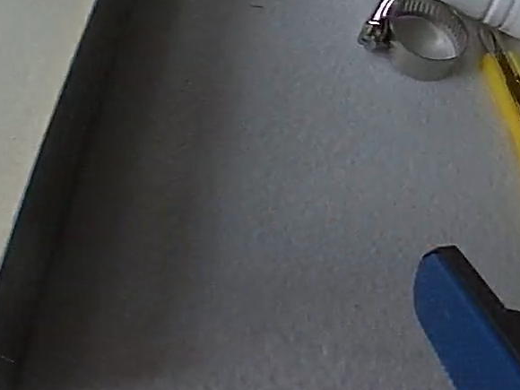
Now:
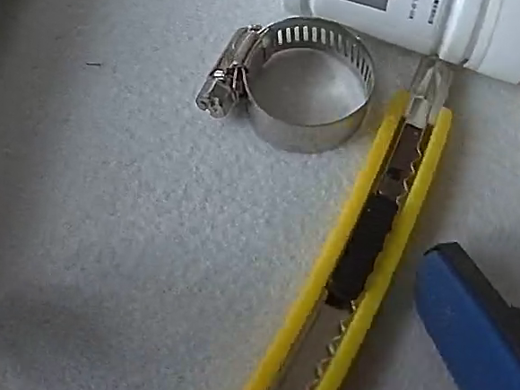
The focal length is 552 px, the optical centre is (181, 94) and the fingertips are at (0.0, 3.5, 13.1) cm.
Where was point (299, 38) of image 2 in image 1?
[413, 8]
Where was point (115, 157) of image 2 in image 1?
[285, 75]
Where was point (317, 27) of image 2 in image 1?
[424, 1]
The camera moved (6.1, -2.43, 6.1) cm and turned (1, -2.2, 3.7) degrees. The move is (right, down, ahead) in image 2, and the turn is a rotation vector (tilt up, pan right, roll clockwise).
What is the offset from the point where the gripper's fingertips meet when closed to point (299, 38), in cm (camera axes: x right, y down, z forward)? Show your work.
Match in image 1: (413, 8)
Lens distortion: too large to triangulate
Depth by eye: about 14.5 cm
Right of the camera = (x - centre x) * depth / focal length = (299 - 181) * 14.5 / 552 = 3.1 cm
Down from the camera = (y - centre y) * depth / focal length = (38 - 94) * 14.5 / 552 = -1.5 cm
Offset = (right, down, depth) - fingertips = (3.1, -1.5, 14.5) - (0.0, 3.5, 13.1) = (3.1, -5.0, 1.4) cm
Is that point where the fingertips would close? no
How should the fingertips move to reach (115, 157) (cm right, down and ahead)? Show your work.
Match in image 1: (285, 75)
Lens distortion: small
Without the rotation = (285, 75) rotated by (-1, 2.2, -3.7) degrees = (306, 77)
Parallax in x = 306 - 115 = 191 px
Pixels from centre = 306 - 181 = 125 px
Depth = (focal length * move right - pixels from centre * move ahead) / parallax = (552 * 6.1 - 125 * 6.1) / 191 = (3367.2 - 762.5) / 191 = 2604.7 / 191 = 13.6 cm
Right of the camera = (x - centre x) * depth / focal length = (115 - 181) * 13.6 / 552 = -1.6 cm
Down from the camera = (y - centre y) * depth / focal length = (157 - 94) * 13.6 / 552 = 1.6 cm
Offset = (right, down, depth) - fingertips = (-1.6, 1.6, 13.6) - (0.0, 3.5, 13.1) = (-1.6, -1.9, 0.5) cm
Is that point where the fingertips would close? maybe
